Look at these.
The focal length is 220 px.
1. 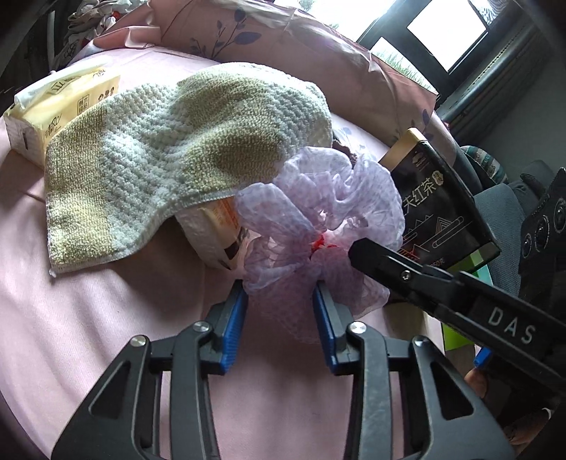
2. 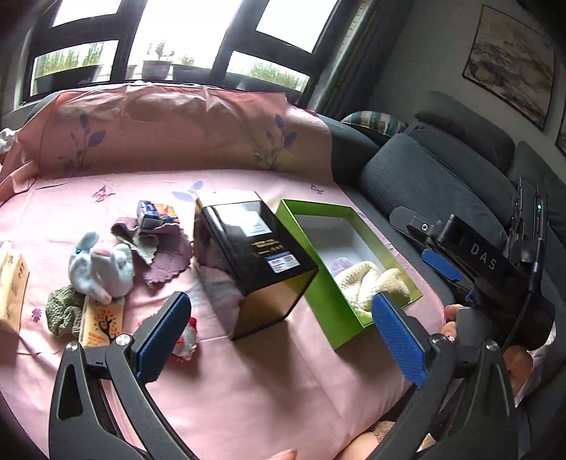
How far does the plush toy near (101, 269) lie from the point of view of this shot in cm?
16.9 cm
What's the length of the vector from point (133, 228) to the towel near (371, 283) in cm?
39.9 cm
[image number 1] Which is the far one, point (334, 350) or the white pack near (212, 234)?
the white pack near (212, 234)
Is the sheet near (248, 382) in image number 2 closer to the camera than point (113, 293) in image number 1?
no
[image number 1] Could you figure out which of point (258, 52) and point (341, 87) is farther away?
point (341, 87)
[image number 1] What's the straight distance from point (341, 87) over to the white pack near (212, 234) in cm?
51.8 cm
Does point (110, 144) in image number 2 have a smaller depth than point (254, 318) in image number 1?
no
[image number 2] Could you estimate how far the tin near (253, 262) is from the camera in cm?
19.7 cm
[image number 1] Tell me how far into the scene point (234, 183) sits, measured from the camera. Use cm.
10.7 cm
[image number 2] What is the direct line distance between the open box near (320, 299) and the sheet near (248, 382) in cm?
15.6 cm
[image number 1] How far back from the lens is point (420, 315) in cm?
20.5 cm
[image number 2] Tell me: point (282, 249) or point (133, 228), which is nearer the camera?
point (282, 249)
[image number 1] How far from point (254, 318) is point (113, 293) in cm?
8.8 cm
